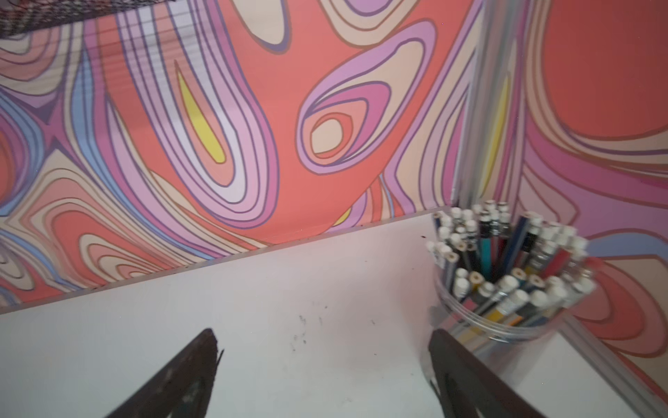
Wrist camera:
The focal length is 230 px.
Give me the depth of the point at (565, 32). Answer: 26.6 centimeters
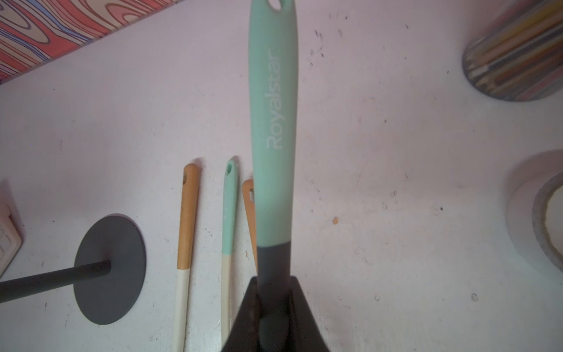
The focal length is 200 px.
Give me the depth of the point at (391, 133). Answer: 22.6 centimeters
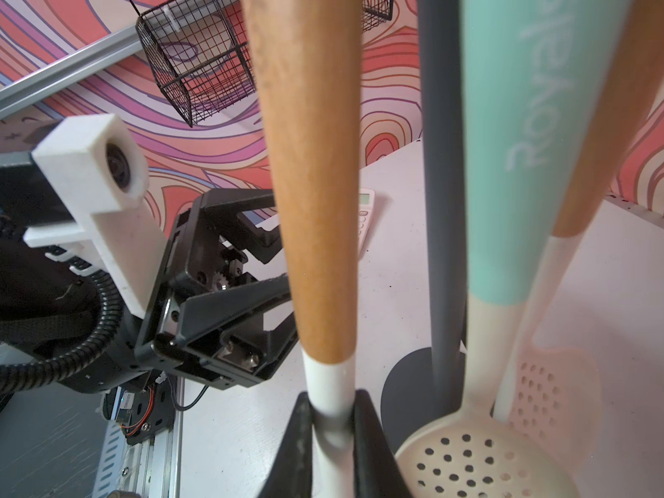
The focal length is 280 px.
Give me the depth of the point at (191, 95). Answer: 50.1 centimeters
